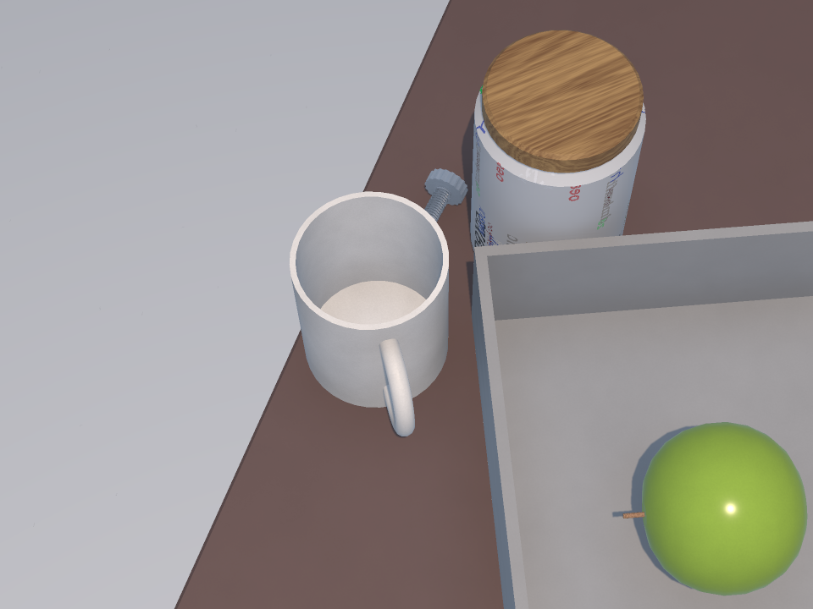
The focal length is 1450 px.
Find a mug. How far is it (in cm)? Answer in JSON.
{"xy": [373, 283], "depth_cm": 80.9}
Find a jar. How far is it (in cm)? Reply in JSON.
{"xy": [555, 140], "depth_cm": 68.9}
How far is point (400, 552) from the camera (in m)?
0.739
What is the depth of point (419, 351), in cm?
73.6
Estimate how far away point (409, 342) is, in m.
0.720
